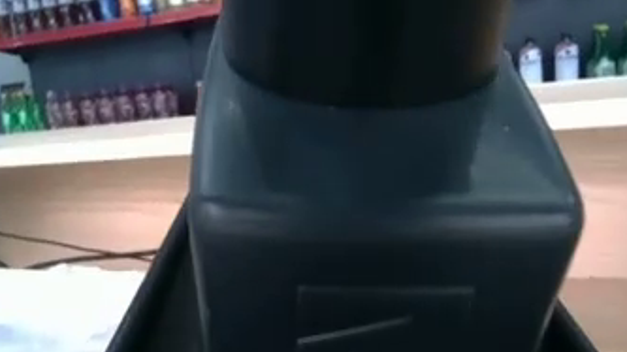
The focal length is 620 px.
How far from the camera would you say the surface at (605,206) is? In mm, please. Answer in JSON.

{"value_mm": 543}

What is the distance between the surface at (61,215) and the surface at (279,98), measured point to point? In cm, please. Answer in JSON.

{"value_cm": 71.3}

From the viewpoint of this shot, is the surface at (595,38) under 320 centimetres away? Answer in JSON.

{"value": true}

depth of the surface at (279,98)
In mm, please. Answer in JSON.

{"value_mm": 66}

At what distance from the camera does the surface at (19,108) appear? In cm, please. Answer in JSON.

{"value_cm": 196.0}

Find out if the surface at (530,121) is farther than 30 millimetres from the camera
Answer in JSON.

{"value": true}

